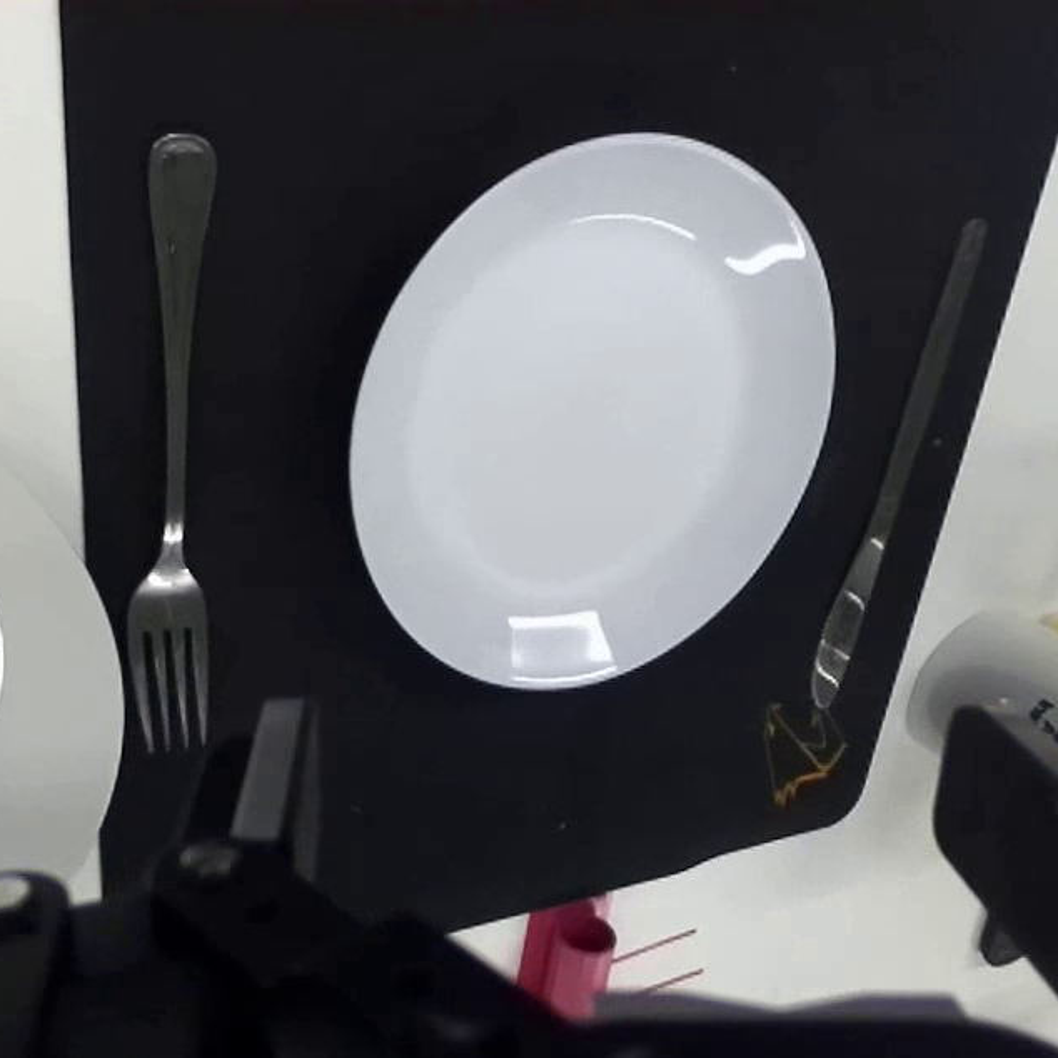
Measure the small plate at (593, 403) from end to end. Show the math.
True size ≈ 18.8 cm
Edges: (437, 658), (747, 163)
Size in pixels = √((747 - 437)² + (658 - 163)²) = 584 px
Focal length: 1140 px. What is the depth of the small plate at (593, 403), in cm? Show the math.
Depth = focal length × true size / size in pixels = 1140 × 18.8 / 584 = 36.7 cm
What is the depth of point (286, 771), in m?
0.14
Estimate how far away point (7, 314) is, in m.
0.31
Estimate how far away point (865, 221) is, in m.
0.41
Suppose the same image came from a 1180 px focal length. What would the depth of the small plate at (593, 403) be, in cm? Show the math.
Depth = focal length × true size / size in pixels = 1180 × 18.8 / 584 = 38.0 cm
